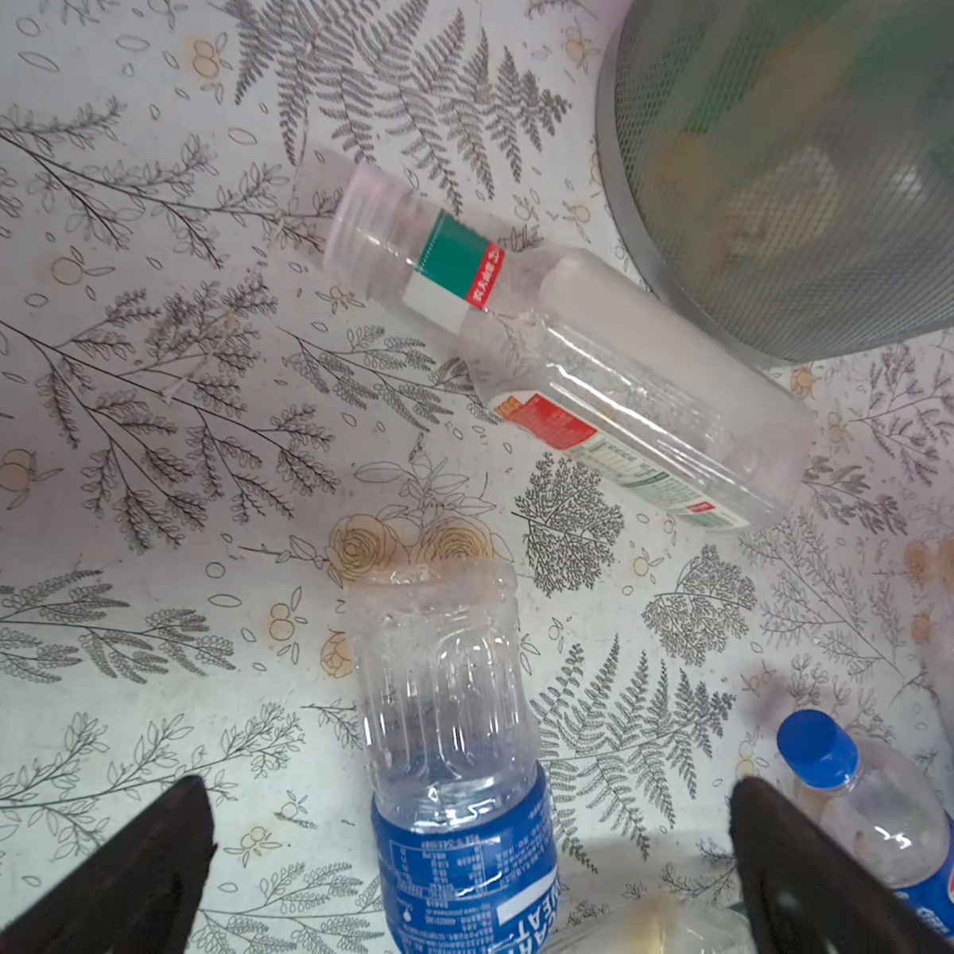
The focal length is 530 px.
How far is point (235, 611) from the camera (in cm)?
20.2
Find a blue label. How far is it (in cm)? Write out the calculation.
Pixel: (472, 886)
Edge pixels: (383, 883), (557, 857)
Span in the image = √((557 − 383)² + (883 − 857)²) = 176 px
Actual span ≈ 5.8 cm
Depth = focal length × actual span ÷ span in the image = 530 × 5.8 ÷ 176 = 17.5 cm
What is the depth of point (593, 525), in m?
0.259
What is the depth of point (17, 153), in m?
0.186
